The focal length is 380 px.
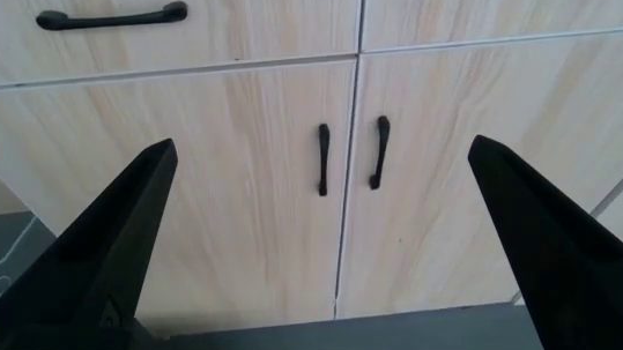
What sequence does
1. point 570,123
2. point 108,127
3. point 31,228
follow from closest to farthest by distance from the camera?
1. point 108,127
2. point 570,123
3. point 31,228

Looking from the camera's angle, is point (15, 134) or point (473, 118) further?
point (473, 118)

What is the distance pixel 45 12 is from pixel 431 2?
13.65 inches

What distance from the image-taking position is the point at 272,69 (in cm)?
38.2

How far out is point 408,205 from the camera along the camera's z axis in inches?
24.32

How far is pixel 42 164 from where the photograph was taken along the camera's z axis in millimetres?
433

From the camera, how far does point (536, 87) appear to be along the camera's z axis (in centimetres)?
48.1

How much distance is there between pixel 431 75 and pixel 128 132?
1.141ft

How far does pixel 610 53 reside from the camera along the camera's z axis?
460mm

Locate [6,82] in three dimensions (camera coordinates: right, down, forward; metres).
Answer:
(-0.292, -0.088, 0.346)

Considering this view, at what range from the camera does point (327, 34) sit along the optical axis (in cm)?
36.6

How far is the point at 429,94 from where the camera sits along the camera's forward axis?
17.84 inches

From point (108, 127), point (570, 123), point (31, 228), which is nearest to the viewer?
point (108, 127)

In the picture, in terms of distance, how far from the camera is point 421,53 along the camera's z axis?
0.41 m

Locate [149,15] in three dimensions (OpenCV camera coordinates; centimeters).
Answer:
(-13.6, -13.4, 30.9)

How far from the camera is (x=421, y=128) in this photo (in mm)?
494

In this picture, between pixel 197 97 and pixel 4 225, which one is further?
pixel 4 225

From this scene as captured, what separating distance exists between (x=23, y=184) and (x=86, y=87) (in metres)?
0.19

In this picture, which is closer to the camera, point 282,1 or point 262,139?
point 282,1

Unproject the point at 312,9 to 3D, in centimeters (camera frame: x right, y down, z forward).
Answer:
(0.1, -15.3, 34.5)

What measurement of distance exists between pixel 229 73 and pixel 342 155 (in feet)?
0.62

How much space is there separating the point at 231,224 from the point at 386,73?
1.062 ft

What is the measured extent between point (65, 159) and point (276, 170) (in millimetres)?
252
